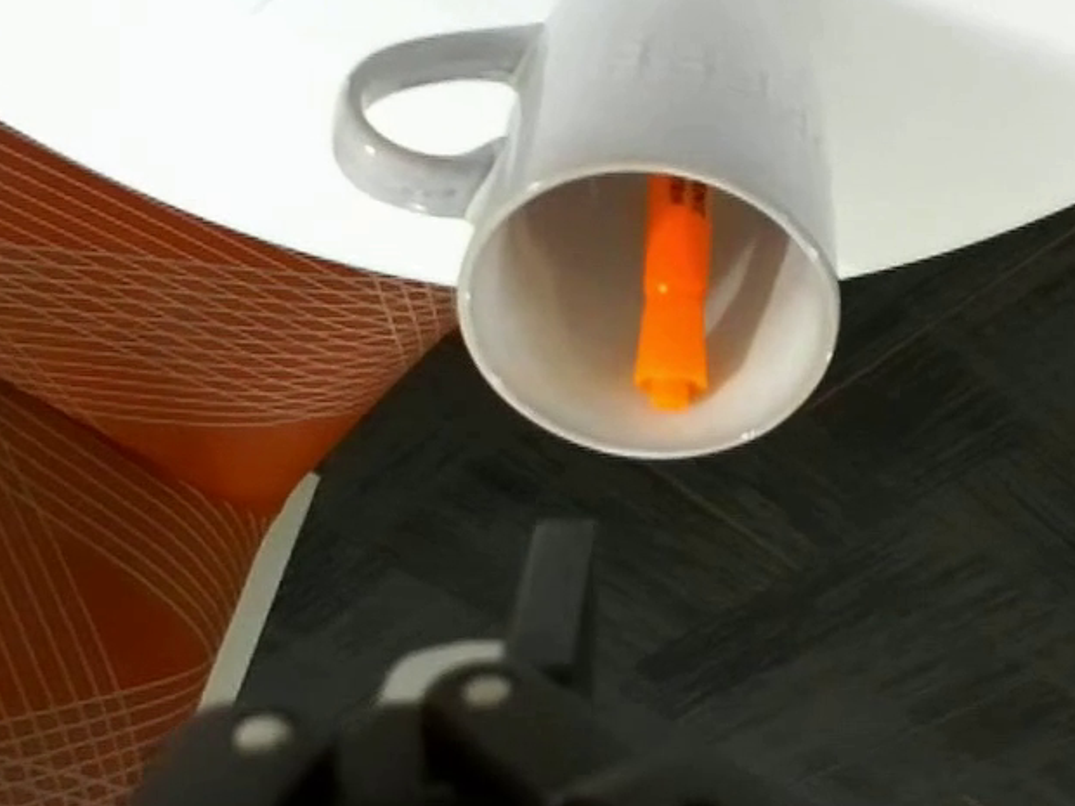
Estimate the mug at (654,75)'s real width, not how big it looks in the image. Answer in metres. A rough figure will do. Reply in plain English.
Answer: To grasp the mug at (654,75), the gripper must open about 0.09 m.
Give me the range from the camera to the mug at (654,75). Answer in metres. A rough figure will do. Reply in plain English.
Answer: From the lens, the mug at (654,75) is about 0.29 m away.
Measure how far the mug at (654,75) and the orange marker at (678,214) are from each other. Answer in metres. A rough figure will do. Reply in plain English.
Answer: The Euclidean distance from the mug at (654,75) to the orange marker at (678,214) measures 0.05 m.
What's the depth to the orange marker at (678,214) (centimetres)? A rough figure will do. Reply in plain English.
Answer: The camera is separated from the orange marker at (678,214) by 34 cm.
